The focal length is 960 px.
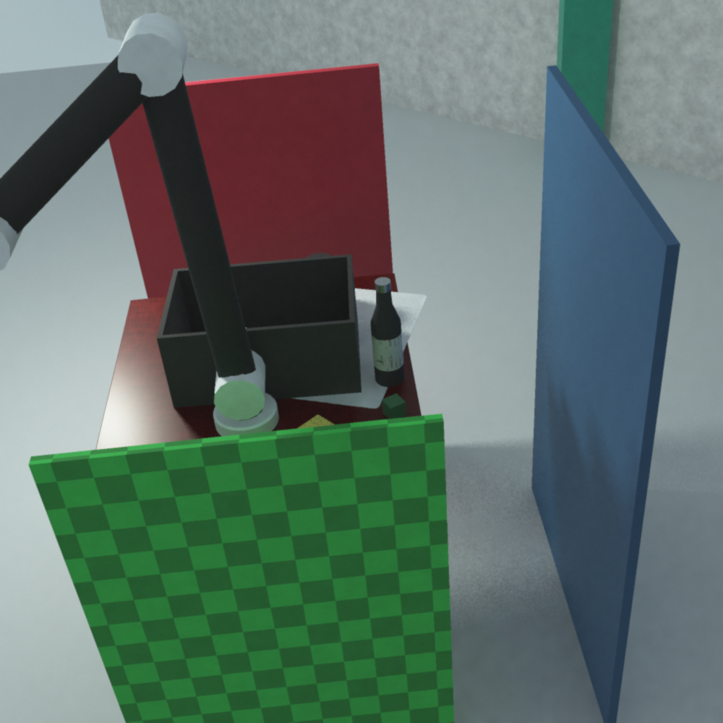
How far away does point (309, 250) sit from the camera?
2.499m

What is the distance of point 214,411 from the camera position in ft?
6.131

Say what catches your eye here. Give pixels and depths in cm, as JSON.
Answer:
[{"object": "bottle", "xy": [387, 338], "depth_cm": 187.1}]

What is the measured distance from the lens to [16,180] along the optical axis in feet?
4.627

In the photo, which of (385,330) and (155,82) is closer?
(155,82)

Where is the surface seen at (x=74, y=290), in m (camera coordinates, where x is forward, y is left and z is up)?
(3.863, 1.151, 0.285)

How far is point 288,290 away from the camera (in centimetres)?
208.1

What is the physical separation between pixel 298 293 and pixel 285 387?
0.259 meters

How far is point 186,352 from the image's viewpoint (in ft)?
6.115

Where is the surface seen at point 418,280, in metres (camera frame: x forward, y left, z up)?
(3.718, -0.222, 0.311)

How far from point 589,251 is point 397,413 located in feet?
1.584

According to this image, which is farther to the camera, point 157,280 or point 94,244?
point 94,244

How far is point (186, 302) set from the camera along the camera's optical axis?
82.35 inches

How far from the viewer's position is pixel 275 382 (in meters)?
1.913

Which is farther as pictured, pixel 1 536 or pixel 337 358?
pixel 1 536

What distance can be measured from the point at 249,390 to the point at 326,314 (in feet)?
1.307

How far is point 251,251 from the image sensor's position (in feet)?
8.166

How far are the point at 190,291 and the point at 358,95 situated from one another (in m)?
0.626
